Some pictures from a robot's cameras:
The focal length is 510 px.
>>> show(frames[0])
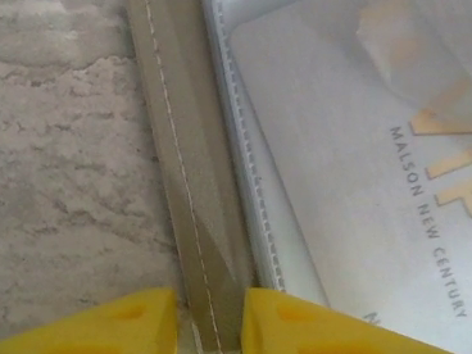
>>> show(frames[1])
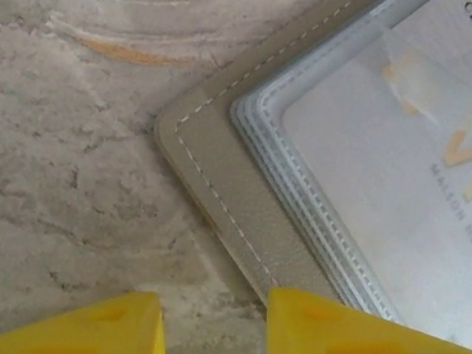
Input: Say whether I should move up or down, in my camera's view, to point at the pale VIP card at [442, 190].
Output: up
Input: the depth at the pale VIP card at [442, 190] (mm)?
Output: 102 mm
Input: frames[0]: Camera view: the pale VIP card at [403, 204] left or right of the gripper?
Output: right
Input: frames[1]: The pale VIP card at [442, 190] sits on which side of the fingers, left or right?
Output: right
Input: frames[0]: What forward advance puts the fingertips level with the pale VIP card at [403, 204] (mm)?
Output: 11 mm
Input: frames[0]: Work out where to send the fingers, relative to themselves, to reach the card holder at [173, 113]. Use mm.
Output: left 7 mm, up 32 mm, forward 20 mm
